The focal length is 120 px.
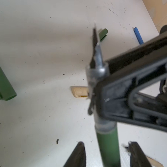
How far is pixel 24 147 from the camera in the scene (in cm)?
16.6

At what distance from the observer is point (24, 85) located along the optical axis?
0.617 ft

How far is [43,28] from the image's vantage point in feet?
0.76

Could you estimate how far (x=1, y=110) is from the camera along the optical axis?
0.554 feet

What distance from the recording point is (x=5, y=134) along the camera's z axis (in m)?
0.16

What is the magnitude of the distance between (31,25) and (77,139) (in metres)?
0.19

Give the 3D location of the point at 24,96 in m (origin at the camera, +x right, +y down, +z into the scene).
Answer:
(-0.076, 0.016, 0.184)

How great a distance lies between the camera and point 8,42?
198 mm

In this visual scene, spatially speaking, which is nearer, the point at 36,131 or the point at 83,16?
the point at 36,131

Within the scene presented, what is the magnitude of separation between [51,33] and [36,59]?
0.06m

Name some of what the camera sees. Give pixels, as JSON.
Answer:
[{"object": "green pen", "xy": [108, 150]}]

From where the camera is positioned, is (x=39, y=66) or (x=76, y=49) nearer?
(x=39, y=66)

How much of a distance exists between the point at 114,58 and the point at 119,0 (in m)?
0.47

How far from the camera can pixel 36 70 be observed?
202 millimetres

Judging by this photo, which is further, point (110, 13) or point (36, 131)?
point (110, 13)

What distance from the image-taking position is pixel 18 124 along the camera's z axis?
17.1 cm

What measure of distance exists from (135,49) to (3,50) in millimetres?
190

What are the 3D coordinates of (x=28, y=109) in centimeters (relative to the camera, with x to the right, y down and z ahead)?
(-6.9, 3.2, 18.1)
